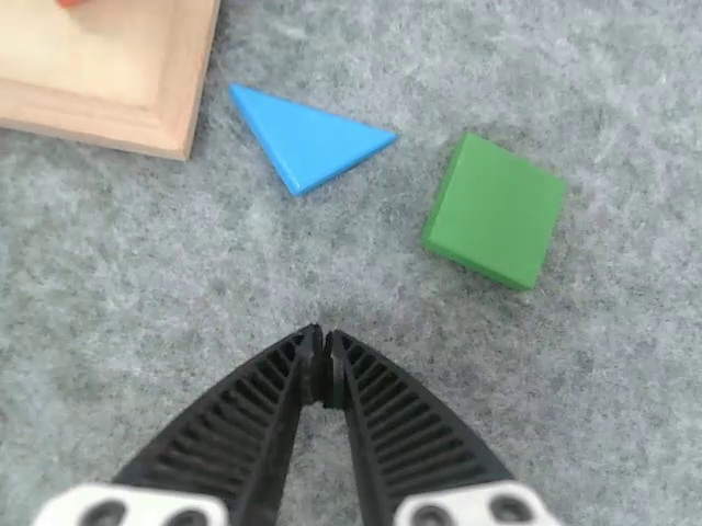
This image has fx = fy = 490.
Input: How far should the jaws open to grab the green square located at [496, 209] in cm?
Output: 3.6 centimetres
Input: Estimate depth: the green square located at [496, 209]. Give it in cm.
Output: 14.3 centimetres
Input: Estimate the camera's range to the blue triangle located at [307, 143]. Give it in cm.
Output: 13.6 centimetres
Input: Measure the straight-line distance from the blue triangle located at [307, 143] to the green square located at [496, 209]. Give it in cm.
Output: 5.7 centimetres
